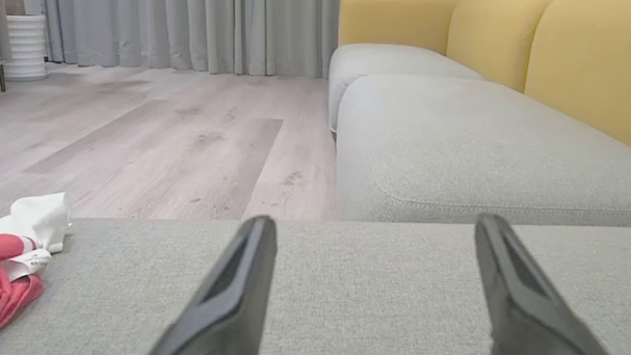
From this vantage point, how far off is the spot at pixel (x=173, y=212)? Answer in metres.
1.45 m.
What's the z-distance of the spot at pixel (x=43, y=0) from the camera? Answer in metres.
3.69 m.
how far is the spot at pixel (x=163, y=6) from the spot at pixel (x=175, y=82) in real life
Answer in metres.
0.73 m.
